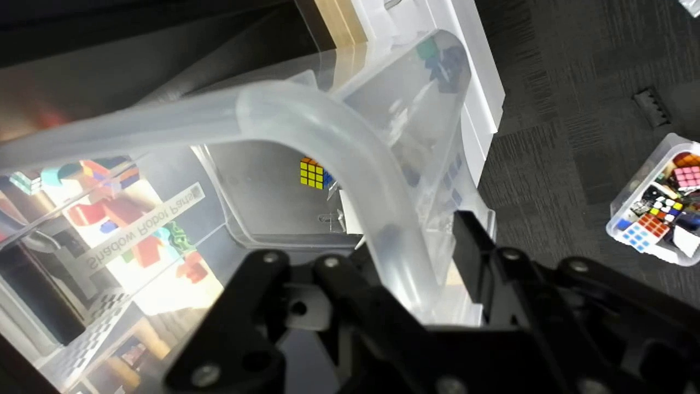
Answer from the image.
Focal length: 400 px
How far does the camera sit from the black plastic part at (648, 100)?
Approximately 1131 millimetres.
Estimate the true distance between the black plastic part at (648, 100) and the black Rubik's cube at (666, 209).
Approximately 313 millimetres.
